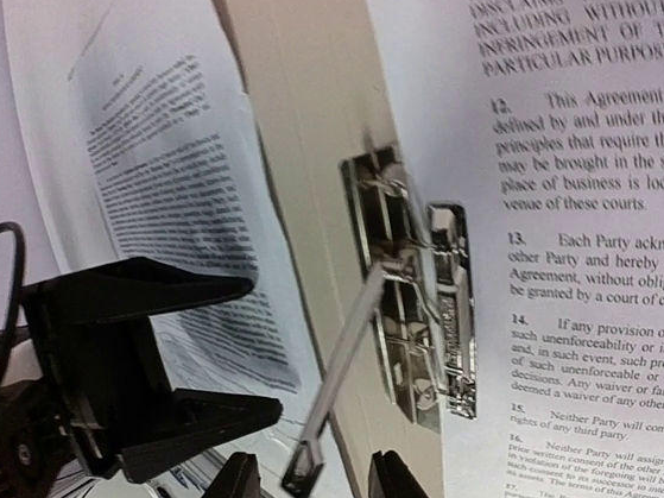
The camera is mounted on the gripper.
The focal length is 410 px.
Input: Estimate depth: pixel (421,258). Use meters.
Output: Roughly 0.116 meters.
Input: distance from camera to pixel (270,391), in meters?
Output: Roughly 0.211 meters from the viewpoint.
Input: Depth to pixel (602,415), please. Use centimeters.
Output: It's 9.3 centimeters away.
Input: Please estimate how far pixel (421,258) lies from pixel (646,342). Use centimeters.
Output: Looks like 6.7 centimeters.
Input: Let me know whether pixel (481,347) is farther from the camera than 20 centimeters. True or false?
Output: False.
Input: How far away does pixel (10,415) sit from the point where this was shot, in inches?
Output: I'd say 4.0 inches.
